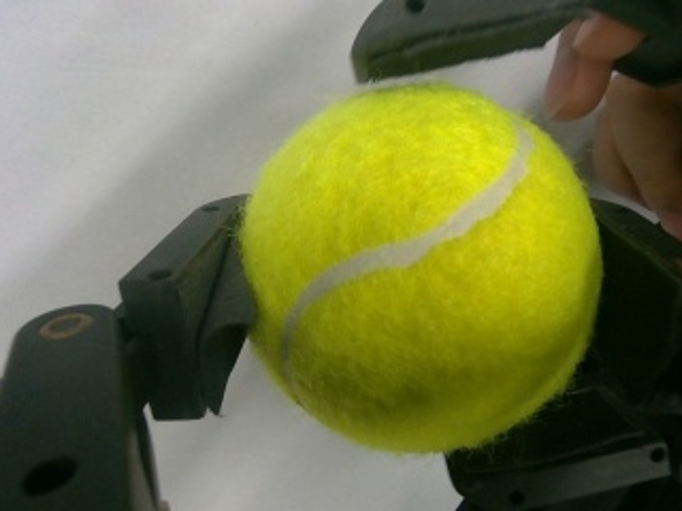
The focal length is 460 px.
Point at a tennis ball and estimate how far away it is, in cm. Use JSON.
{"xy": [418, 248], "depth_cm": 7.3}
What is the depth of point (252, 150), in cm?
16.0
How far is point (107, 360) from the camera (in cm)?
6.4
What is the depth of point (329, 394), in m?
0.081
